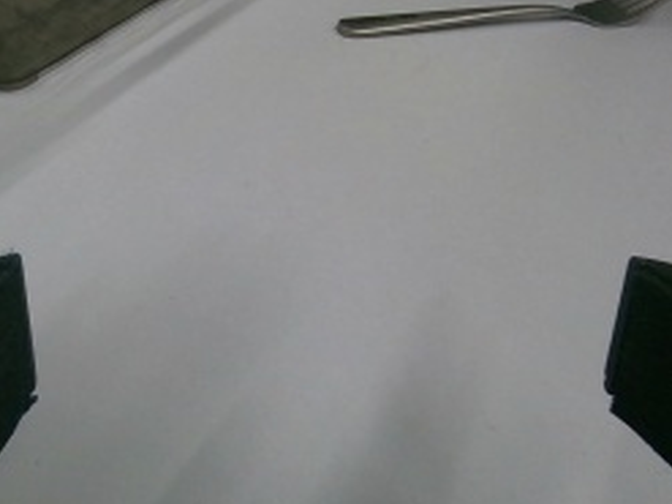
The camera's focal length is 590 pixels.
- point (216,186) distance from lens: 7.6 inches
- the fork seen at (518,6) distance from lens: 11.9 inches
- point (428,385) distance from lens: 6.4 inches
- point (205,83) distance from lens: 9.0 inches
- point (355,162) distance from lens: 8.4 inches
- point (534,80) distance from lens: 10.6 inches
